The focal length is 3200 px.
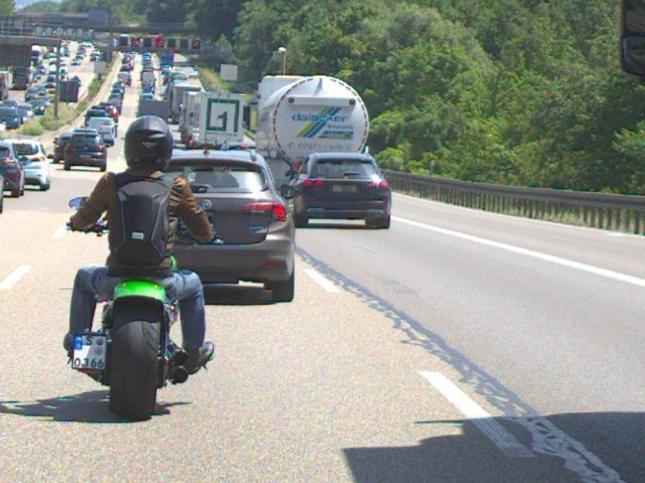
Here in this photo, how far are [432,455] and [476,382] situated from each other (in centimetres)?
520

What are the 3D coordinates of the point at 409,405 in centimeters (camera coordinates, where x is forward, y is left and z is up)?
(1919, -52, -97)

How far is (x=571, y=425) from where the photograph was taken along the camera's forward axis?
58.5ft

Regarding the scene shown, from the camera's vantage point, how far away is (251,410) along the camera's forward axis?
1857 centimetres

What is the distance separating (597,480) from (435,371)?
7319 millimetres

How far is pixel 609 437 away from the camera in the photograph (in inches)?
676

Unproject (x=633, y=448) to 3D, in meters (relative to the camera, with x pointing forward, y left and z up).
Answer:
(16.57, -1.60, -1.07)

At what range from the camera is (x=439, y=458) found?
1591cm

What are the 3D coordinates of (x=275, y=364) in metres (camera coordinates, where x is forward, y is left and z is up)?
(22.55, 0.33, -0.86)

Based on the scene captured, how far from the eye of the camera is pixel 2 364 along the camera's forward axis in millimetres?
21896

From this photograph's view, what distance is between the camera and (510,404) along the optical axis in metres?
19.6

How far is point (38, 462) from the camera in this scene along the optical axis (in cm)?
1521

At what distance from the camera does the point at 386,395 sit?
1990 centimetres

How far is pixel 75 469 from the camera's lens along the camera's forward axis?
49.0 feet
